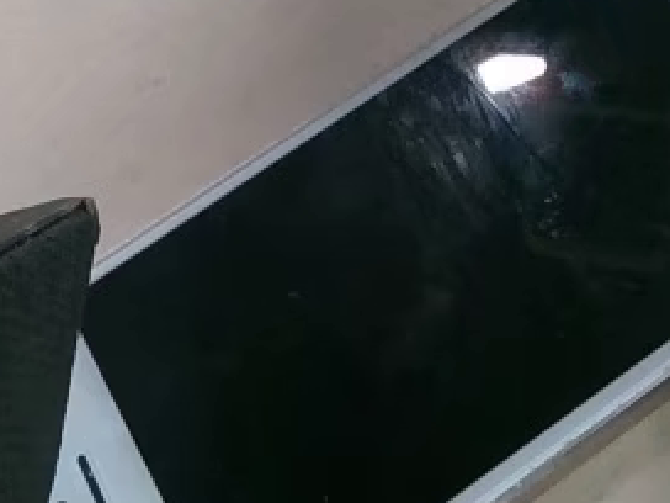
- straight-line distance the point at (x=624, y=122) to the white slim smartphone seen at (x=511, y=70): 1.7 centimeters
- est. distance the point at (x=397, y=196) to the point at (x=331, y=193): 0.9 centimeters
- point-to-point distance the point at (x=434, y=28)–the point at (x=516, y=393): 5.7 centimeters
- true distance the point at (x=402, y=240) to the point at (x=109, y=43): 6.5 centimeters
